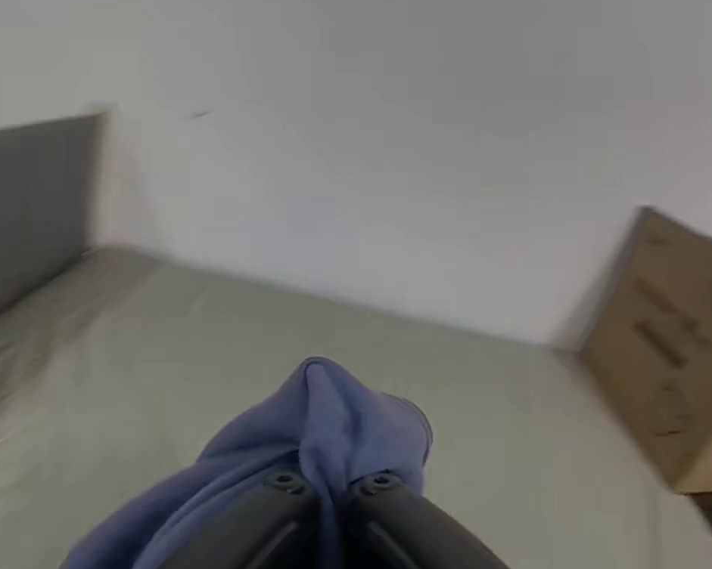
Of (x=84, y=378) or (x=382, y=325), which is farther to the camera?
(x=382, y=325)

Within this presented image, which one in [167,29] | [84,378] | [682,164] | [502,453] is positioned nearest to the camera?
[84,378]

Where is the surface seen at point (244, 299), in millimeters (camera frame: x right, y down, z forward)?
(-279, 39, 1057)

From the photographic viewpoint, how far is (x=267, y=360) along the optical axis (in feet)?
2.766

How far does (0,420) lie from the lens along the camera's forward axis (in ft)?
1.600

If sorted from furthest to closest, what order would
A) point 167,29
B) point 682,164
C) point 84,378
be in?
point 682,164
point 167,29
point 84,378

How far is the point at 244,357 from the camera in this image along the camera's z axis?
2.737 ft

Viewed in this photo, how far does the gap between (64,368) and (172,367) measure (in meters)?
0.202

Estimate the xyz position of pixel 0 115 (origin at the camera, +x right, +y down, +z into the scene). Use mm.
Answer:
(-1104, -521, 965)

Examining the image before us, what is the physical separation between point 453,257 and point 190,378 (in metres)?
0.740

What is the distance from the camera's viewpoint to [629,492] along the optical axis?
694 millimetres

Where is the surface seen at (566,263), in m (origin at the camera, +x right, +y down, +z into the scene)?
(0.608, -0.058, 1.152)

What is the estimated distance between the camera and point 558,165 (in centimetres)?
104.2

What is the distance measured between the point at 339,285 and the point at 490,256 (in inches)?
16.65

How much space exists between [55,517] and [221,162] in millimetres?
892

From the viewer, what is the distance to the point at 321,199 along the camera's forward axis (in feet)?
3.560

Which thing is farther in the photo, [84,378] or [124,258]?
[124,258]

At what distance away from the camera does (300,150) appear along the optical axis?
3.401 feet

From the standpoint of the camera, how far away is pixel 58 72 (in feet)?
3.049

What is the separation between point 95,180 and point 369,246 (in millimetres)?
776

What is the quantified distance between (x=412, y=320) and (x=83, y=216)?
37.20 inches

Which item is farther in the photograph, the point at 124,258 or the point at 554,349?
the point at 554,349

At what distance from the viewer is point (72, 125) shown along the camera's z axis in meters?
0.829
